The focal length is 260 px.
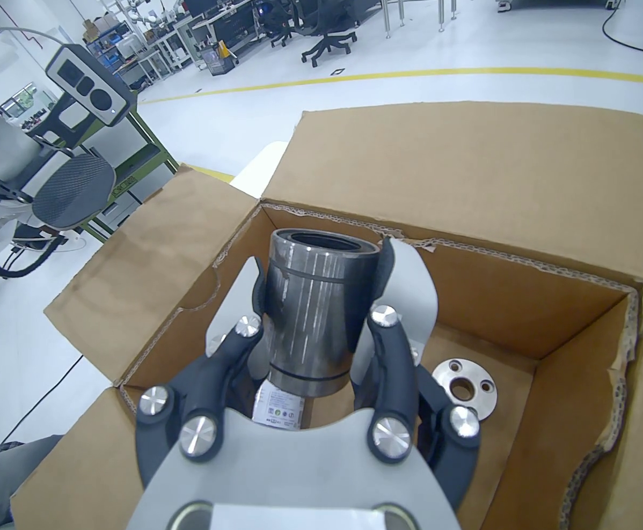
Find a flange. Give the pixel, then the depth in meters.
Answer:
[463,386], 0.261 meters

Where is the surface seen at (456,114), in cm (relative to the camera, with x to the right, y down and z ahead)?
(11.1, -12.4, 21.2)

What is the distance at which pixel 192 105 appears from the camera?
3.526 meters

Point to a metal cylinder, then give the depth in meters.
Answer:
(306, 318), 0.099 meters

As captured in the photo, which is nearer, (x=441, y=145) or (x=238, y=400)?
(x=238, y=400)

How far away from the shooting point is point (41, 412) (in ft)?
3.717

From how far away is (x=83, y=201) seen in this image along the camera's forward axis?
16.3cm

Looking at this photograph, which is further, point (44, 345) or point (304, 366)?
point (44, 345)

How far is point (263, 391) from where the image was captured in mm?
255

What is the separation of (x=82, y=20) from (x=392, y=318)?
21.677ft

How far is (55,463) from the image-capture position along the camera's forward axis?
0.168 meters

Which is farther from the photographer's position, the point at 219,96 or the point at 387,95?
the point at 219,96

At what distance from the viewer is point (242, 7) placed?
371.1cm

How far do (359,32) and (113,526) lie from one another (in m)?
4.249

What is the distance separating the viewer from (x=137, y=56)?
3.943 metres

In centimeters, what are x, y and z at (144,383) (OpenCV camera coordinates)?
(-17.2, 11.6, 23.0)

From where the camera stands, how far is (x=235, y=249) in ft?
0.887

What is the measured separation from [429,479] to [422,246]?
0.532 feet

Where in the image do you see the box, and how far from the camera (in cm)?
[454,163], 19.9 cm

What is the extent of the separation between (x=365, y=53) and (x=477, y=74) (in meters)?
1.368
